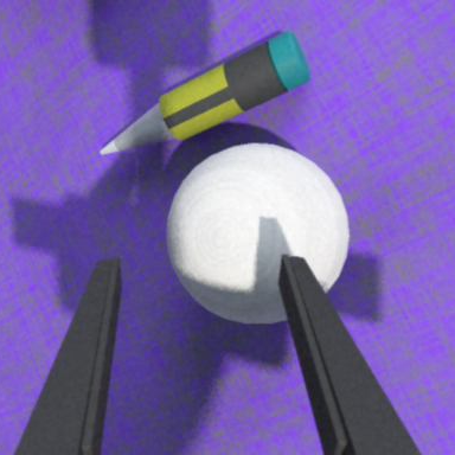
What's the lateral misalignment of the marker located at (220, 94) relative to the jaws in centimeters?
=> Approximately 1.1 cm to the right.
Approach-axis distance from fingertips to the marker located at (220, 94), please. Measure in centimeters.
=> 8.4 cm in the pointing direction.
Left of the end effector or right of it, where's the ball located at (252, 229)?
=> Should be right.
With 1 cm more along my pointing direction, would I still be short of the ball located at (252, 229)?
=> Yes.
How much do the fingers need to go left or right to get in line with the point at (120, 326) in centimeters?
=> Just about 3.0 cm to the left.
Is the gripper pointing at the point at (418, 389) tightly enough, meaning within 4.2 cm?
=> No.
